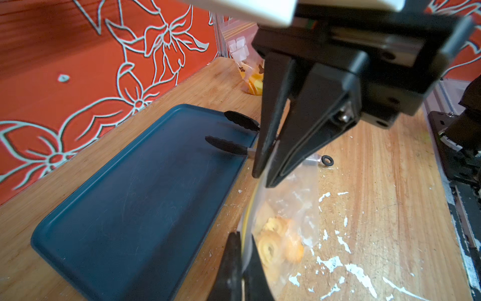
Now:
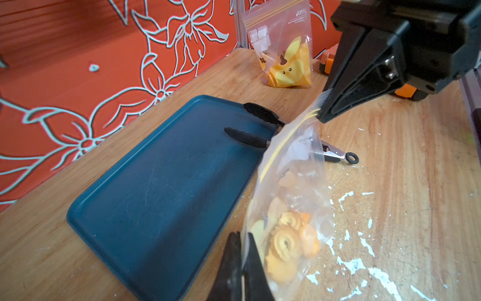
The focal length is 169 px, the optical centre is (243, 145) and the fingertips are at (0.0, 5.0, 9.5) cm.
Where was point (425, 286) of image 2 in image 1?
[395, 276]
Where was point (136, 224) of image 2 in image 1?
[112, 242]
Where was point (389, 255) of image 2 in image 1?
[363, 251]
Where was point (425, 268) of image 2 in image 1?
[394, 259]
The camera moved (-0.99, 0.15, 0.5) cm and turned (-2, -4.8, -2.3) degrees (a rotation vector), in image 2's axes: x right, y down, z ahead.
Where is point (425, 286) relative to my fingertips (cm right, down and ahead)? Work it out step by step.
Same point in image 1: (395, 276)
Lens distortion: small
With the camera's turn undone = (395, 276) rotated by (2, 4.8, 2.3) degrees = (412, 284)
Parallax in x = 412 - 425 = -13 px
Pixels from centre = 412 - 243 = 169 px
Depth = (focal length · move right - pixels from centre · move ahead) / parallax = (169 · (-0.99) - 169 · 0.5) / (-13) = (-167.31 - 84.5) / (-13) = -251.81 / (-13) = 19.4 cm
Right of the camera ≈ 21.0 cm
Down from the camera ≈ 15.2 cm
From the fingertips = (right, down, depth) - fingertips = (21.0, 15.2, 19.4) - (0.0, 5.0, 9.5) = (21.0, 10.2, 9.9) cm
Would the fingertips close on that exact spot? no
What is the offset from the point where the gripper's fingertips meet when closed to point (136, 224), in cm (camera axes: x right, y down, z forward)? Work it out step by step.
Same point in image 1: (112, 242)
Lens distortion: small
With the camera's turn undone = (112, 242) rotated by (2, 4.8, 2.3) degrees = (132, 224)
Parallax in x = 132 - 136 = -4 px, too small to triangulate
Estimated depth ≈ 27.2 cm
Right of the camera ≈ -17.3 cm
Down from the camera ≈ 11.9 cm
From the fingertips = (right, down, depth) - fingertips = (-17.3, 11.9, 27.2) - (0.0, 5.0, 9.5) = (-17.3, 6.9, 17.7) cm
Would the fingertips close on that exact spot? no
